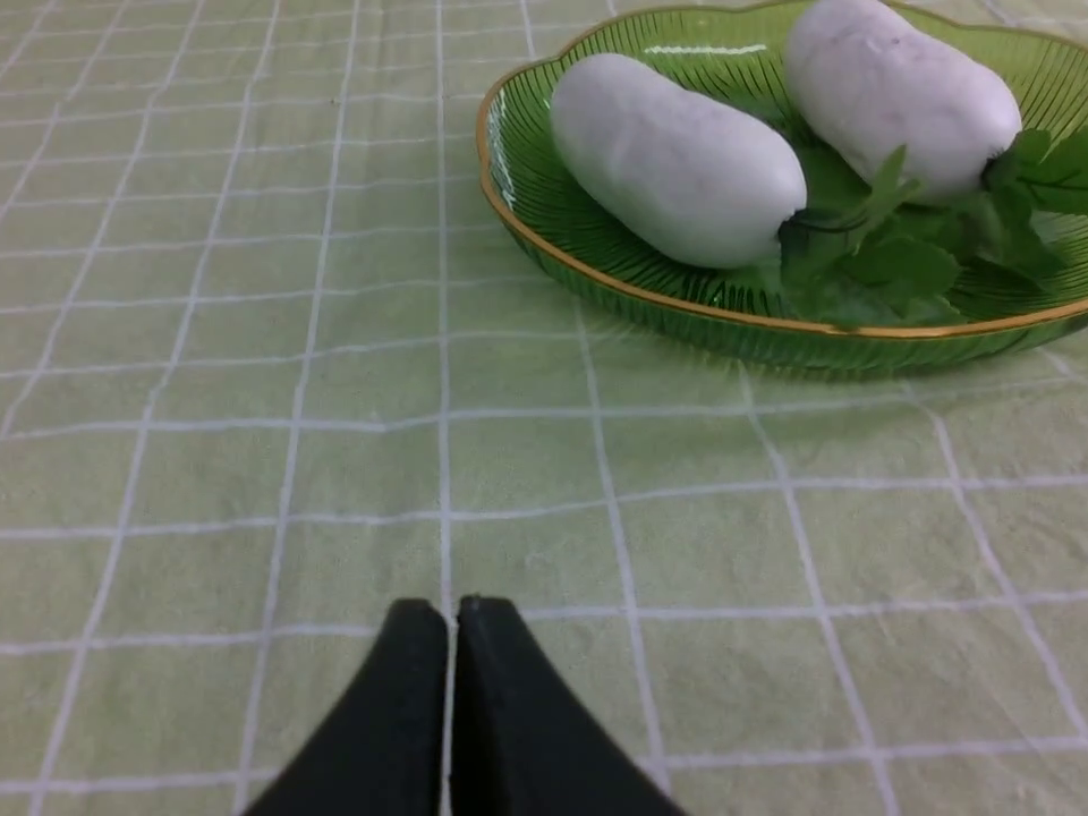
Q1. Wider than 10 centimetres? I mean the white radish located at (678, 162).
A1. no

Q2. Give me the direct distance from the white radish located at (678, 162) to the green plate located at (713, 47).
A2. 13.5 centimetres

Q3. Guess how far the green plate is from the lens.
A3. 44.6 centimetres

Q4. How far into the scene is the white radish located at (678, 162), counting from the camera?
A4. 34.2 centimetres

